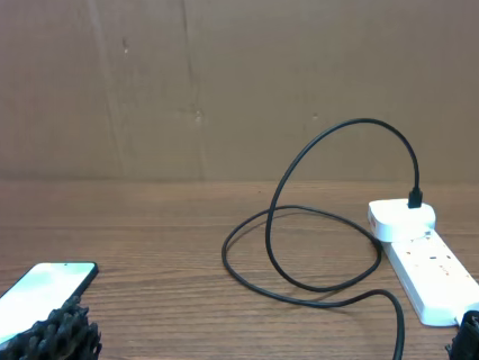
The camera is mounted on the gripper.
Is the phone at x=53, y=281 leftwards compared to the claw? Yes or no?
Yes.
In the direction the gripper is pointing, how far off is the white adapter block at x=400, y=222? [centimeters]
27.9
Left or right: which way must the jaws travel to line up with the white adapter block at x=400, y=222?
right
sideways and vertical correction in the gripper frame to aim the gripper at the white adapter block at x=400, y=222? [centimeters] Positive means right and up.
12.8, -11.9
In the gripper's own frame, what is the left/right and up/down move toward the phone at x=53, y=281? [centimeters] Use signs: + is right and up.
-24.5, -17.2
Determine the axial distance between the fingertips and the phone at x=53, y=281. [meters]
0.240
